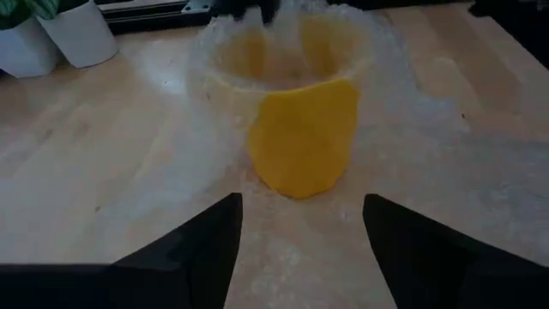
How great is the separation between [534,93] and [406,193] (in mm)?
174

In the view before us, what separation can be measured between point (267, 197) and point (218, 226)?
0.440 ft

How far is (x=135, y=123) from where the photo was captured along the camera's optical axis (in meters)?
0.298

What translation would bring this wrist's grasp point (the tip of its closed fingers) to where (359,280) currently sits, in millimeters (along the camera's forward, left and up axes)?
(51, -38, -53)

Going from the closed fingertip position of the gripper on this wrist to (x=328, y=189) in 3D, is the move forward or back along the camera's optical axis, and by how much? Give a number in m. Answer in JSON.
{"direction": "forward", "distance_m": 0.096}

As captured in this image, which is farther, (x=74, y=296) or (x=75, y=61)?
(x=75, y=61)

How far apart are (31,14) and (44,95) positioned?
0.351ft

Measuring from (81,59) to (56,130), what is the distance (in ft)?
0.497

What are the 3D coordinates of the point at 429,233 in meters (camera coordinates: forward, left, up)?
(0.071, -0.039, -0.020)

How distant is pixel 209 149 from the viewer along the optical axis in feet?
0.835

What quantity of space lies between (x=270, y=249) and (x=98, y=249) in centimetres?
12.5

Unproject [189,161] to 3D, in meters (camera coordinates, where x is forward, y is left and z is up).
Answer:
(0.247, 0.078, -0.004)

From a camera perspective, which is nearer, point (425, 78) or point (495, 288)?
point (495, 288)

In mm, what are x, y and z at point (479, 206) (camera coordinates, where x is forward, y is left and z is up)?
(182, -134, -33)

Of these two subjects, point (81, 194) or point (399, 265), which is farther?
point (81, 194)

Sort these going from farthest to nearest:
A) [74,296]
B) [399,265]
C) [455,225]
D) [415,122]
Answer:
1. [415,122]
2. [455,225]
3. [399,265]
4. [74,296]

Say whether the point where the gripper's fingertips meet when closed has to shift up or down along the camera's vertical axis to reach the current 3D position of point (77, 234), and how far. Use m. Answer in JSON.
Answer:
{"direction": "down", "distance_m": 0.040}

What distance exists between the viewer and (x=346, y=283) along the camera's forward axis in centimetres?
16.0

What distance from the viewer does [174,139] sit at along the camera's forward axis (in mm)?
270

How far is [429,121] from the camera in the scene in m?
0.243

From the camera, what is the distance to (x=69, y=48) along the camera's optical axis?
1.275ft

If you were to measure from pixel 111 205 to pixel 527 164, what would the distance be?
0.319 meters

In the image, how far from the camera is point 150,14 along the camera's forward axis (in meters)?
0.484

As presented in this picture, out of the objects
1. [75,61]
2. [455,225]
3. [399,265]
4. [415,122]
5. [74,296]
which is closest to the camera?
[74,296]

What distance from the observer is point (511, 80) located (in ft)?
0.877

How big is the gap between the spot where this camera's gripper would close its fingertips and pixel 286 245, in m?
0.081

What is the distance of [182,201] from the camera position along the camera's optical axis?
217mm
